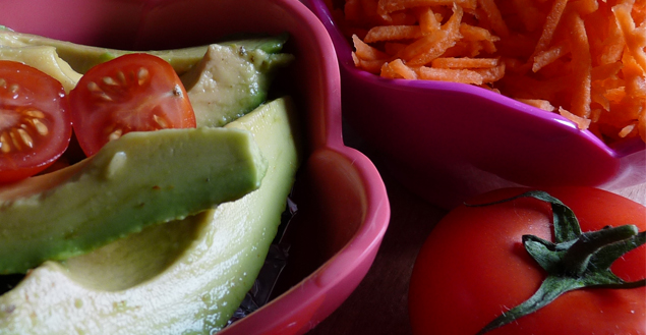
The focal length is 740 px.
**Question:** What distance is there between the cherry tomato half near (128, 100) and the sliced avocado near (230, 82) (millimetres)? Leave out the unit.
**Answer:** 24

**Question:** Does a 30 millimetres opening suffice to grasp the sliced avocado near (230, 82) across its width?
**Answer:** Yes

**Question:** Give the true size of the cherry tomato half near (128, 100) along its longest axis. [millimetres] Leave out the unit.
**Answer:** 26

